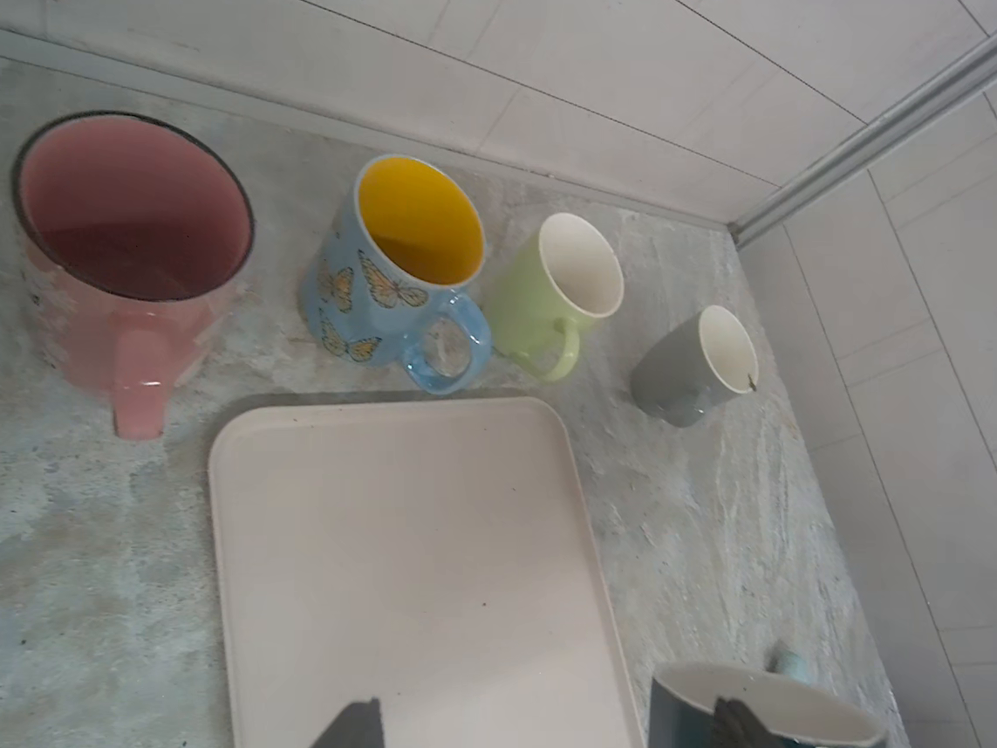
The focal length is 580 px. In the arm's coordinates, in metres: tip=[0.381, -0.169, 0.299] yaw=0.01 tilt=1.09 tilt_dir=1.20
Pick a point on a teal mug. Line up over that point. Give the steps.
Teal mug: pixel (832, 737)
Where the gripper would land: (205, 741)
Error right in the image: about 0.145 m
Error up in the image: about 0.000 m
Image right, in the arm's axes = (cos(yaw), sin(yaw)) = (cos(0.01), sin(0.01)) = (1.000, 0.010)
Image up, in the arm's axes = (-sin(yaw), cos(yaw)) = (-0.010, 1.000)
Move = error right * image right + error up * image up = 0.145 * (1.000, 0.010) + 0.000 * (-0.010, 1.000) = (0.145, 0.001) m
New position = tip + move = (0.381, -0.169) + (0.145, 0.001) = (0.526, -0.168) m
Distance to move = sqrt(0.145^2 + 0.001^2) = 0.145 m
Lined up before the move (within 0.02 m)? 0.145 >= 0.02, so no
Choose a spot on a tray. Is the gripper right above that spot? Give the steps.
Tray: pixel (402, 529)
Where the gripper would land: (205, 741)
Error right in the image: about 0.089 m
Error up in the image: about 0.116 m
Image right, in the arm's axes = (cos(yaw), sin(yaw)) = (cos(0.01), sin(0.01)) = (1.000, 0.010)
Image up, in the arm's axes = (-sin(yaw), cos(yaw)) = (-0.010, 1.000)
Move = error right * image right + error up * image up = 0.089 * (1.000, 0.010) + 0.116 * (-0.010, 1.000) = (0.088, 0.117) m
New position = tip + move = (0.381, -0.169) + (0.088, 0.117) = (0.469, -0.052) m
Distance to move = sqrt(0.088^2 + 0.117^2) = 0.146 m
Lined up (within 0.02 m)? 0.146 >= 0.02, so no
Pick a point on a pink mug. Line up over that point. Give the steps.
Pink mug: pixel (134, 216)
Where the gripper would land: (205, 741)
Error right in the image: about -0.099 m
Error up in the image: about 0.213 m
Image right, in the arm's axes = (cos(yaw), sin(yaw)) = (cos(0.01), sin(0.01)) = (1.000, 0.010)
Image up, in the arm's axes = (-sin(yaw), cos(yaw)) = (-0.010, 1.000)
Move = error right * image right + error up * image up = -0.099 * (1.000, 0.010) + 0.213 * (-0.010, 1.000) = (-0.101, 0.212) m
New position = tip + move = (0.381, -0.169) + (-0.101, 0.212) = (0.280, 0.043) m
Distance to move = sqrt((-0.101)^2 + 0.212^2) = 0.235 m
Lined up before the move (within 0.02 m)? 0.235 >= 0.02, so no
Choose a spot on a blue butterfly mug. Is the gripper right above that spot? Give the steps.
Blue butterfly mug: pixel (350, 282)
Where the gripper would land: (205, 741)
Error right in the image: about 0.007 m
Error up in the image: about 0.222 m
Image right, in the arm's axes = (cos(yaw), sin(yaw)) = (cos(0.01), sin(0.01)) = (1.000, 0.010)
Image up, in the arm's axes = (-sin(yaw), cos(yaw)) = (-0.010, 1.000)
Move = error right * image right + error up * image up = 0.007 * (1.000, 0.010) + 0.222 * (-0.010, 1.000) = (0.005, 0.222) m
New position = tip + move = (0.381, -0.169) + (0.005, 0.222) = (0.386, 0.053) m
Distance to move = sqrt(0.005^2 + 0.222^2) = 0.222 m
Lined up (within 0.02 m)? 0.222 >= 0.02, so no
